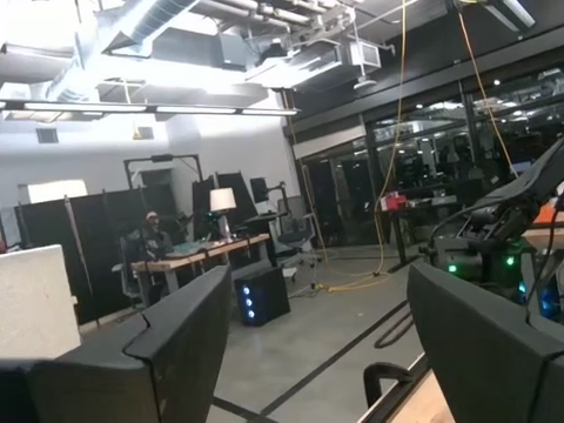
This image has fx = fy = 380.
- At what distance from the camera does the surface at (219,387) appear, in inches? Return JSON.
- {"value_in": 111.2}
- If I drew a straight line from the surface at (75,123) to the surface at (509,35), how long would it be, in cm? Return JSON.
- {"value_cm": 503.5}
